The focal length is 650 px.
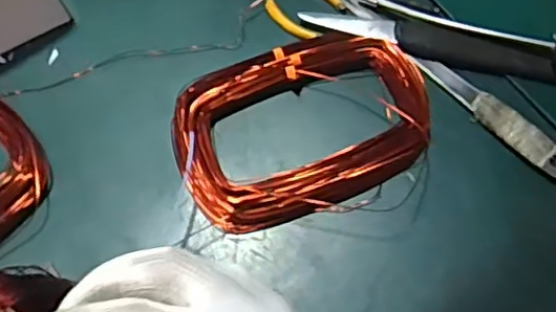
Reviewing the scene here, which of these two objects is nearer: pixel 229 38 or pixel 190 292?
pixel 190 292

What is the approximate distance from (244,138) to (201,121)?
38 millimetres

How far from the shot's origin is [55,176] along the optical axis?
0.470 m

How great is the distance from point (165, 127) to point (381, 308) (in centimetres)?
19.8

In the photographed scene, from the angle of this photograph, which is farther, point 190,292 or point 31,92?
point 31,92

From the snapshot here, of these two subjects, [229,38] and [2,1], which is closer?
[2,1]

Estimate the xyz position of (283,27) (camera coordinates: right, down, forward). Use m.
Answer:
(0.005, -0.100, 0.498)

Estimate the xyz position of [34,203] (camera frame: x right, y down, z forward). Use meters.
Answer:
(-0.169, 0.033, 0.460)

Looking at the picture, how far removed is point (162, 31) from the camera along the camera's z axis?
0.514 metres

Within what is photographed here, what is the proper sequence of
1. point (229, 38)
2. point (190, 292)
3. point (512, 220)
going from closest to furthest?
point (190, 292)
point (512, 220)
point (229, 38)

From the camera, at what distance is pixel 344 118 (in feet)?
1.569

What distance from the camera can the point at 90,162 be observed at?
473 millimetres

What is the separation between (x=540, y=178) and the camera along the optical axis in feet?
1.473

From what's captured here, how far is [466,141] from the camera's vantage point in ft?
1.501

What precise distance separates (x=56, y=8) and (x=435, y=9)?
0.290 meters

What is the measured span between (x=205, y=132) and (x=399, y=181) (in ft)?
0.462

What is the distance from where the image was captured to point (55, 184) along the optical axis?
46.8 cm

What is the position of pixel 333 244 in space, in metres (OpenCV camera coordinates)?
(0.038, 0.060, 0.446)

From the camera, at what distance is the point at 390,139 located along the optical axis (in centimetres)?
44.4

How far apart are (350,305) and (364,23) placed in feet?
0.685

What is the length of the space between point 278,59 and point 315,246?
0.459 ft

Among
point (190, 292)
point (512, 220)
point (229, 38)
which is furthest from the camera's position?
point (229, 38)

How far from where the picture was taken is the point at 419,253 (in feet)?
1.439
